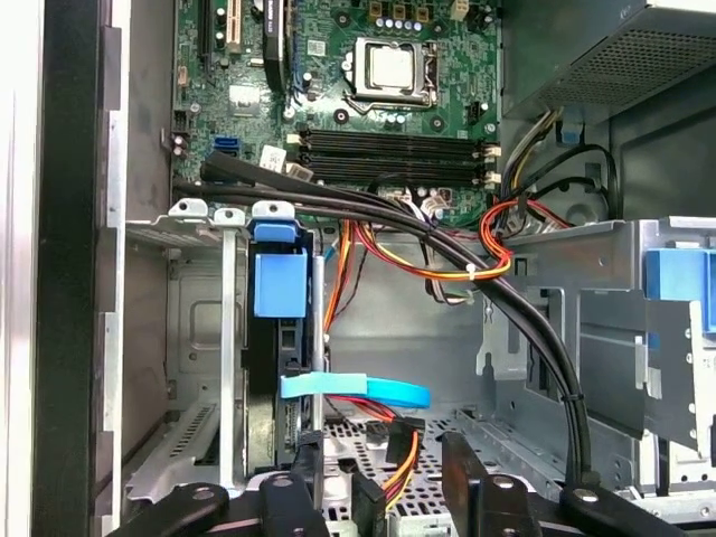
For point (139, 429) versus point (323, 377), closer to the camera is point (323, 377).
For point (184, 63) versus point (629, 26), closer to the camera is point (629, 26).
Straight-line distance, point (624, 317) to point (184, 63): 32.5 cm.
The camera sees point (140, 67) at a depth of 24.8 cm.
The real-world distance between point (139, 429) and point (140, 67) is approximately 20.4 cm.
